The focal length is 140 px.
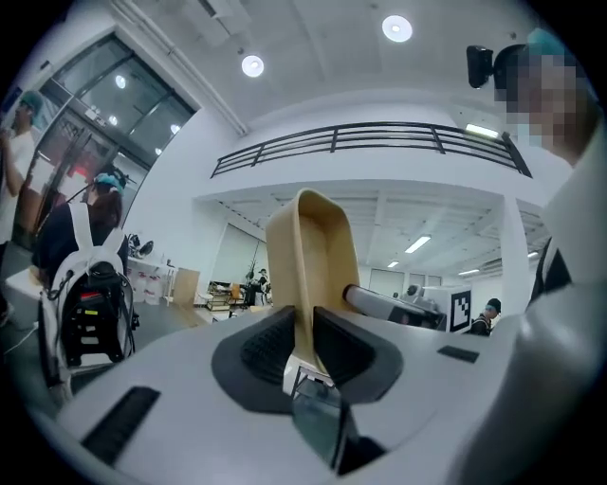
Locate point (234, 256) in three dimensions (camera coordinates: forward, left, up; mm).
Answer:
(4267, 2160, -511)

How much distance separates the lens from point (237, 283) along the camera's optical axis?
14.400 feet

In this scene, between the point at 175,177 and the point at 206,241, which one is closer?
the point at 175,177

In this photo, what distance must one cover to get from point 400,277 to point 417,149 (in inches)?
164.63

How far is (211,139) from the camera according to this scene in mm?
2908

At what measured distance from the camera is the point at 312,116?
2654 millimetres

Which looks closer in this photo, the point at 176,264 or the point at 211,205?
the point at 176,264

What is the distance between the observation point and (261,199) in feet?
9.252

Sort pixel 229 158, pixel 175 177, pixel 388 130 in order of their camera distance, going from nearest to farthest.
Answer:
pixel 388 130, pixel 175 177, pixel 229 158

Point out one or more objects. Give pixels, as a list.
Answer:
- tan wall (305, 275)

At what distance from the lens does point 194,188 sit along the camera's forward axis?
2.844 m

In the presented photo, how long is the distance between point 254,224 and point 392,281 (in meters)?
5.091

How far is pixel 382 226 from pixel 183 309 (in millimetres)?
4638

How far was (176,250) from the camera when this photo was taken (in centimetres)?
259.5

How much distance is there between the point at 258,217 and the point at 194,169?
2.078m

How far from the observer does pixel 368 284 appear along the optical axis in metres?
4.571

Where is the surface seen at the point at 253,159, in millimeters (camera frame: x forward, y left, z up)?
(2600, 1000, 1639)

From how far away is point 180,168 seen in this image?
2447mm
